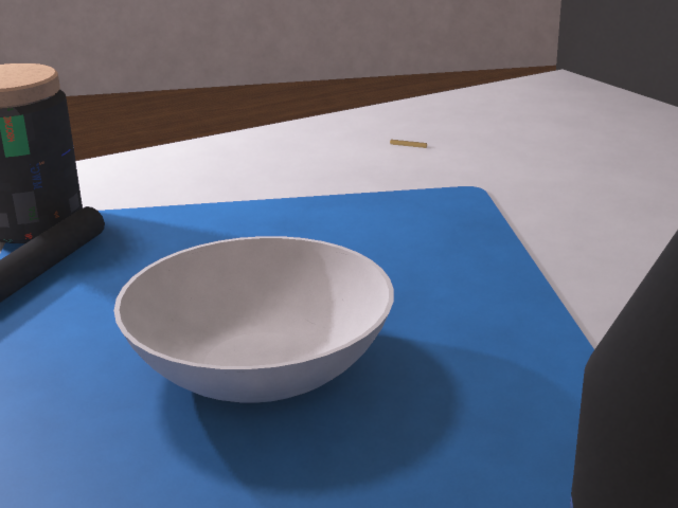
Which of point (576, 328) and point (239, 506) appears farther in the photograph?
point (576, 328)

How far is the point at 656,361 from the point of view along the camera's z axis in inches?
8.57

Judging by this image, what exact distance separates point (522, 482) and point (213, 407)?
0.180 meters

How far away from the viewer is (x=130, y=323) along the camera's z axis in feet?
1.867

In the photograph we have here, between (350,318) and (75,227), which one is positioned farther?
(75,227)

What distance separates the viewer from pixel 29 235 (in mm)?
758

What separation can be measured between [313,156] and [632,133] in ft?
1.074

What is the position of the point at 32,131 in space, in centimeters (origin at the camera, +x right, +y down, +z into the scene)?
(-23.2, -9.2, 72.8)

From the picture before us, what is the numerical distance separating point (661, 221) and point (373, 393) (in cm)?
34.3

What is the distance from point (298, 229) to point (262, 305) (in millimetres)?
152

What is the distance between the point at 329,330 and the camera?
613mm

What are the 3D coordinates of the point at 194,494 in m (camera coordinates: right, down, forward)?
(-0.073, 0.122, 0.487)

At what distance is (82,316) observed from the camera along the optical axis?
0.656 metres

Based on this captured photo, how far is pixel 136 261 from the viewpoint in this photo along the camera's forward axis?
731 millimetres

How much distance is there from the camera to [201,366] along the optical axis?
0.502 meters

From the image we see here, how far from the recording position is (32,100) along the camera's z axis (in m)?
0.724

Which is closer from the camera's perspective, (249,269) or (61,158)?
(249,269)

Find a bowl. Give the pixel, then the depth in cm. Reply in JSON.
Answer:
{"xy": [254, 315], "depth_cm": 63.4}
